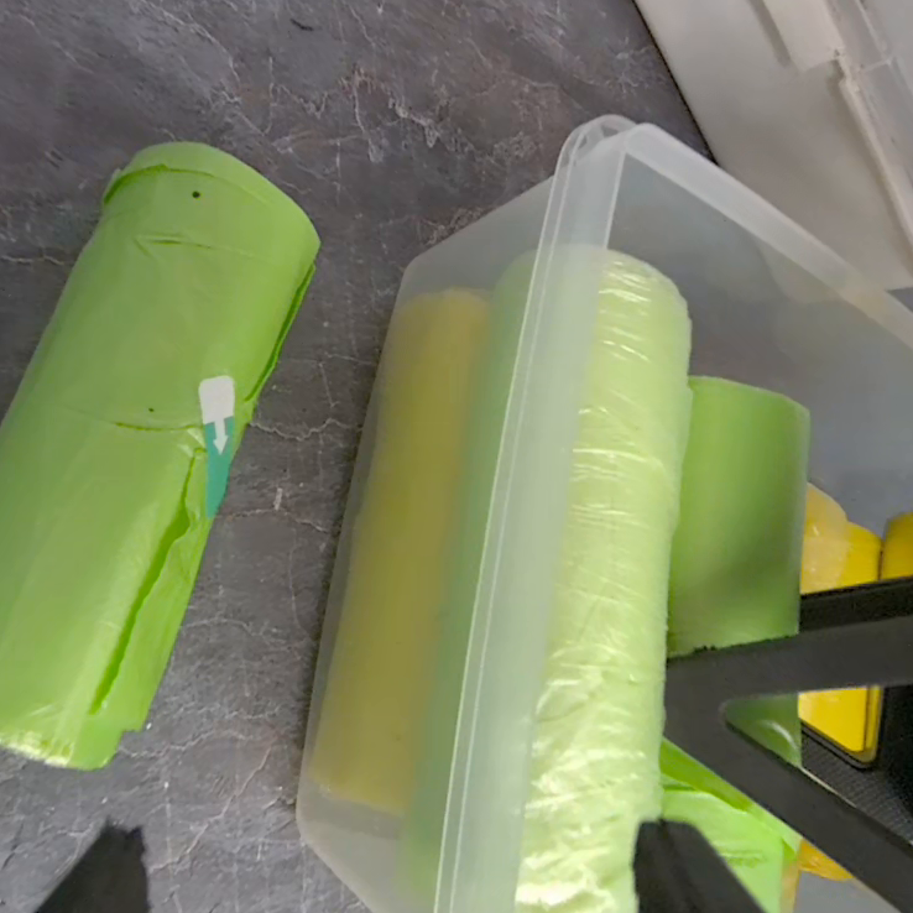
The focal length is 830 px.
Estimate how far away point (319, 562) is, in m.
0.248
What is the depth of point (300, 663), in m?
0.241
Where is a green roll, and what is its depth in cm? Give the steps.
Location: (45, 615)
Edge pixels: (11, 404), (221, 502)
Size in the image = √((221 − 11)² + (502 − 404)²) = 232 px
Physical size ≈ 4.8 cm
Distance = focal length × physical size ÷ size in the image = 830 × 4.8 ÷ 232 = 17.2 cm
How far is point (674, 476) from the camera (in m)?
0.194
